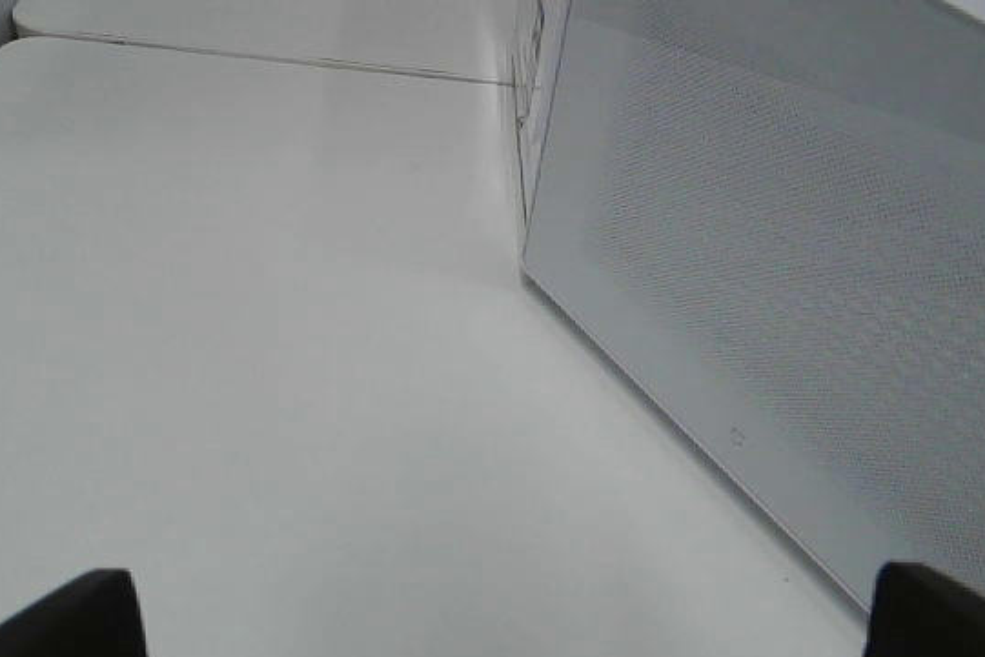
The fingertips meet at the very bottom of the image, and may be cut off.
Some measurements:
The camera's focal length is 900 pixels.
Say the move that gets the fingers lined up with the microwave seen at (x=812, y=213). Answer in mm. Tell me briefly. Answer: Slide 117 millimeters to the right and 17 millimeters up.
Measured only along the gripper's pointing direction, how far away from the fingertips is the microwave? Answer in mm. Tell me briefly. Answer: 237 millimeters in the pointing direction.
